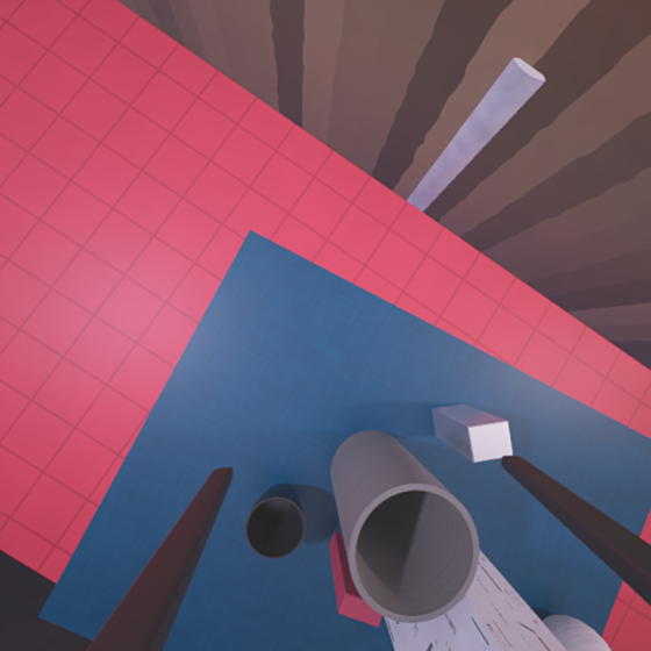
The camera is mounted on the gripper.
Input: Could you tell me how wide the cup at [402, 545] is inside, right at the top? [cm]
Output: 7.8 cm.
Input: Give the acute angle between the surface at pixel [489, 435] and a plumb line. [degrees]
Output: 90 degrees.
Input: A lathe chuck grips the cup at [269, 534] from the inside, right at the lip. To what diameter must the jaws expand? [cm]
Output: 4.9 cm.
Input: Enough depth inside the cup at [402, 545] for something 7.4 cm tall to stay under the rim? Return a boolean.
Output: True
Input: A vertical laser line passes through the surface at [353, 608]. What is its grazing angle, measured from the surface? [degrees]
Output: 90 degrees.
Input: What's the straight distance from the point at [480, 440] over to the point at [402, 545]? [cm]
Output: 11.0 cm.
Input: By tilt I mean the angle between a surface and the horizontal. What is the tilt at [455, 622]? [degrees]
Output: 90 degrees.
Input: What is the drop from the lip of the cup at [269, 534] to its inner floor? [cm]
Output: 4.1 cm.
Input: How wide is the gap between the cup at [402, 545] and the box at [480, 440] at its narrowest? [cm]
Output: 3.6 cm.
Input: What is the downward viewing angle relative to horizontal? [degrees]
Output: 84 degrees.
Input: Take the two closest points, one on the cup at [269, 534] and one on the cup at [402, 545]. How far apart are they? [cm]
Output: 3.0 cm.
